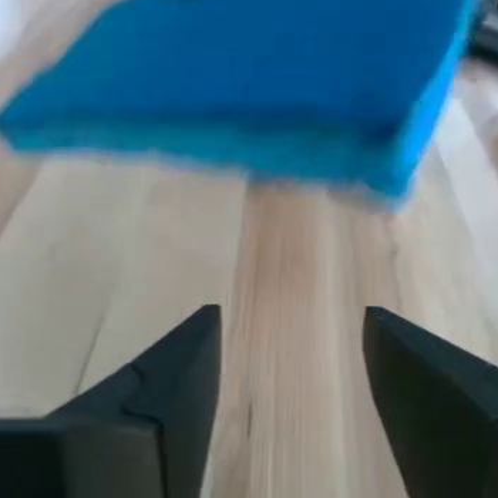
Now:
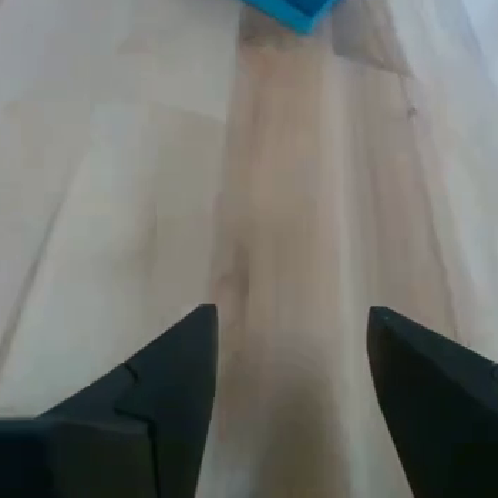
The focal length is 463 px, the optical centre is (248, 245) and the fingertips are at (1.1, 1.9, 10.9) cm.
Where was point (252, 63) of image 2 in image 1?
[256, 203]
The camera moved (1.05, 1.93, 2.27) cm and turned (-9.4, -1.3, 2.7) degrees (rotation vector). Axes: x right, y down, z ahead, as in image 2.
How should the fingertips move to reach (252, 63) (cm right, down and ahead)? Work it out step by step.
In image 1: (256, 203)
Lens distortion: small
Without the rotation = (256, 203) rotated by (9.4, 1.3, -2.7) degrees = (263, 124)
Shift in y = 124 - 63 = 61 px
Pixels from centre = 124 - 245 = -121 px
Depth = (focal length * move down - pixels from centre * move ahead) / shift = (463 * 1.93 - (-121) * 2.27) / 61 = (893.59 - (-274.67)) / 61 = 1168.26 / 61 = 19.2 cm
Right of the camera = (x - centre x) * depth / focal length = (252 - 248) * 19.2 / 463 = 0.2 cm
Down from the camera = (y - centre y) * depth / focal length = (63 - 245) * 19.2 / 463 = -7.5 cm
From the fingertips = (right, down, depth) - fingertips = (0.2, -7.5, 19.2) - (1.1, 1.9, 10.9) = (-0.9, -9.4, 8.3) cm
Between the fingers? no
